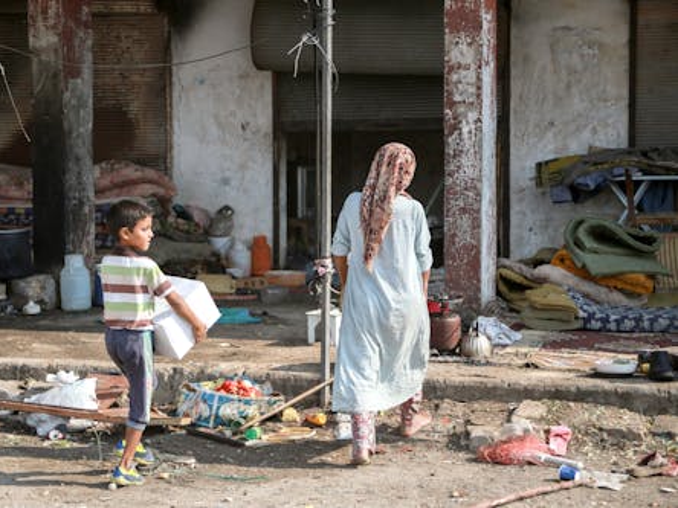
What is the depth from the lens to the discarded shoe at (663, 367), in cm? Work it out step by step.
Edges: (663, 350), (663, 381)
Real size across the line of sight ≈ 20.0 cm
Apparent size = 381 - 350 = 31 px
Focal length ≈ 1170 px
Depth = focal length × real size / apparent size = 1170 × 20.0 / 31 = 754.8 cm
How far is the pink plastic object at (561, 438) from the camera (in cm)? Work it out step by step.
Edges: (559, 425), (559, 455)
Real size across the line of sight ≈ 18.2 cm
Apparent size = 455 - 425 = 30 px
Depth = focal length × real size / apparent size = 1170 × 18.2 / 30 = 709.8 cm
